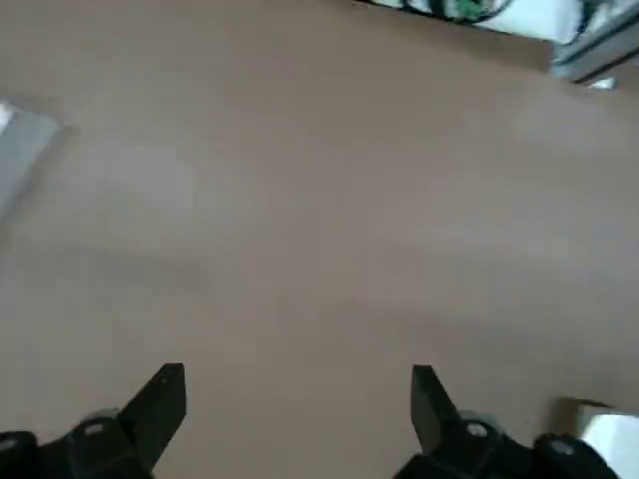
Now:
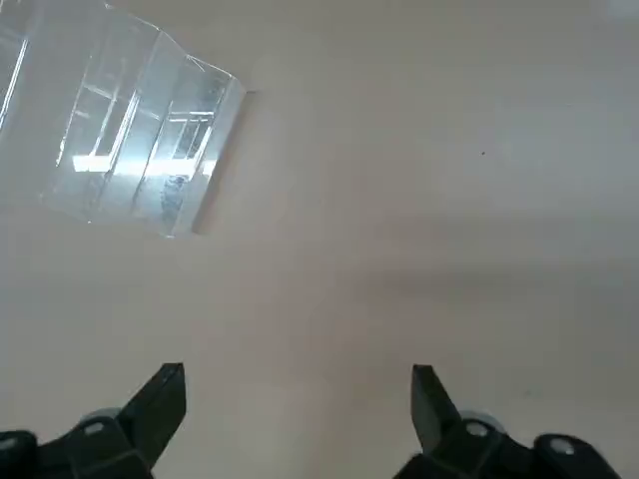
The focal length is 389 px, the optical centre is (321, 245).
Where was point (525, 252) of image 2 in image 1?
[382, 385]
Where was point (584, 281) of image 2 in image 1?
hidden
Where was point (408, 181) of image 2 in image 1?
[250, 271]
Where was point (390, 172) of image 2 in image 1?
[229, 256]
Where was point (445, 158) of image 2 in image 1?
[299, 252]
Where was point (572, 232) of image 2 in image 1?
[442, 369]
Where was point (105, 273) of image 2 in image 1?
out of view
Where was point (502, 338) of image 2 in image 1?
out of view
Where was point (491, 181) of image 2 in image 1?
[352, 290]
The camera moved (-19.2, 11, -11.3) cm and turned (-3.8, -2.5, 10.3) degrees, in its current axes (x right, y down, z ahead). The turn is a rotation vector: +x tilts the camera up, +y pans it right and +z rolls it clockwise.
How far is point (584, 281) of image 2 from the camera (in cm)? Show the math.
In image 1: hidden, so can't triangulate
Depth ≈ 59.5 cm
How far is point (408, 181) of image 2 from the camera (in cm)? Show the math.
In image 1: (250, 271)
Lens distortion: small
With the camera's turn undone = (250, 271) rotated by (3.8, 2.5, -10.3) degrees = (271, 256)
Shift in x = 271 - 408 = -137 px
Pixels from centre = 271 - 321 = -50 px
Depth = (focal length × move right - pixels from centre × move ahead) / shift = (389 × (-19.2) - (-50) × (-11.3)) / (-137) = (-7468.8 - 565) / (-137) = -8033.8 / (-137) = 58.6 cm
